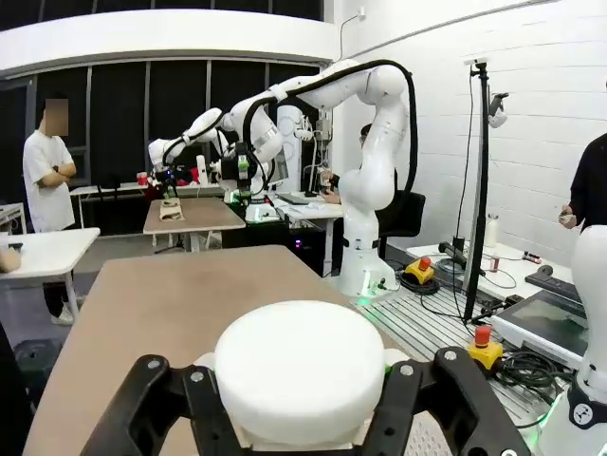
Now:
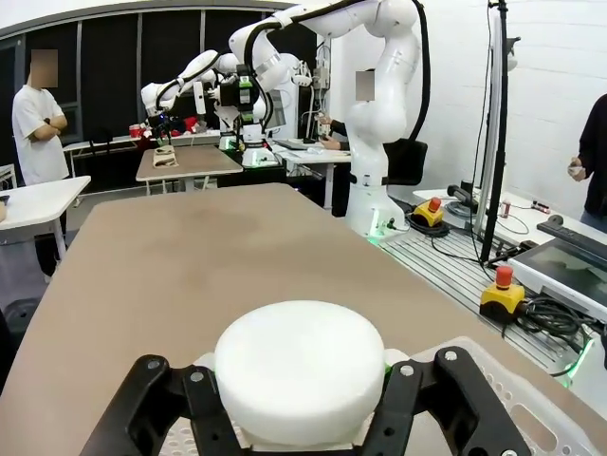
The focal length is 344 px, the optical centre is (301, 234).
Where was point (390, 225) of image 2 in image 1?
[380, 285]
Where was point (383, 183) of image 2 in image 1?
[374, 246]
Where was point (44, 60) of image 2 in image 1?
[56, 109]
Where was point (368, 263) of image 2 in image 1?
hidden
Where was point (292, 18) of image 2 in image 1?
[287, 92]
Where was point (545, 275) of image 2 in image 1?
[526, 330]
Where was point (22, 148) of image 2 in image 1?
[31, 192]
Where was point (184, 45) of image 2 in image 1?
[191, 93]
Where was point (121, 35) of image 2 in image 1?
[130, 82]
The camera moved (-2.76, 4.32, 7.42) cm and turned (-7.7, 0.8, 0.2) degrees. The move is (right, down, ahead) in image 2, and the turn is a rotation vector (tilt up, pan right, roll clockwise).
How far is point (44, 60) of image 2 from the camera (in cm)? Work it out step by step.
Same point in image 1: (56, 109)
Lens distortion: too large to triangulate
Depth ≈ 145.9 cm
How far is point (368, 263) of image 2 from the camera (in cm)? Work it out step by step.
Same point in image 1: hidden, so can't triangulate
Depth ≈ 56.9 cm
